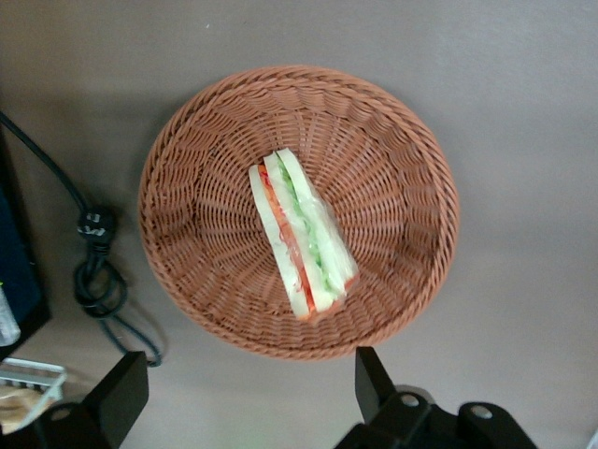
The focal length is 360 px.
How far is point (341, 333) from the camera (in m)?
0.388
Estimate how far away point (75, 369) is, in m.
0.497
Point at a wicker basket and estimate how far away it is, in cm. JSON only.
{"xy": [370, 156], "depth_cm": 34.1}
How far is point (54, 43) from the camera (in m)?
0.330
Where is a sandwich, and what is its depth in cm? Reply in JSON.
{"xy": [316, 264], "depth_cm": 27.8}
